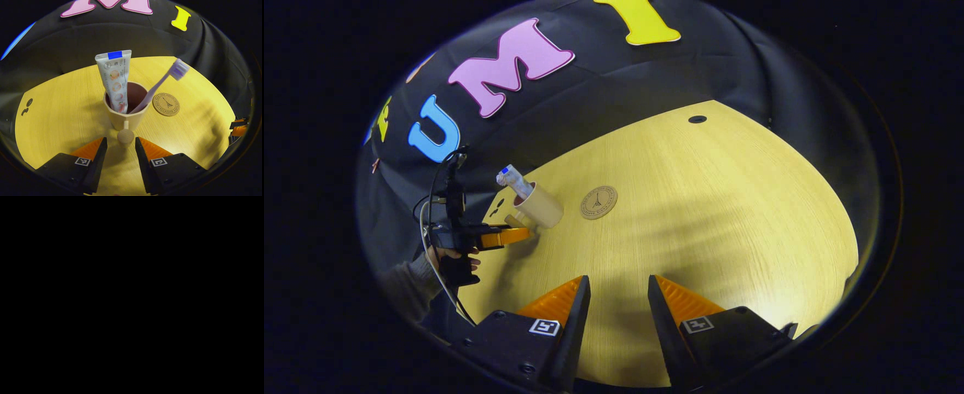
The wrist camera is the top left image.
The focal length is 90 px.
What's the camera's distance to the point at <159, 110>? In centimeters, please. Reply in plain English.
Roughly 23.0cm.
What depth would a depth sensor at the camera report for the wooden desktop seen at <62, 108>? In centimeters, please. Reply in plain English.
Approximately 20.4cm.
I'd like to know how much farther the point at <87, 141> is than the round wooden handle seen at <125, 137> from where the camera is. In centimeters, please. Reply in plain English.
My estimate is 6.5cm.
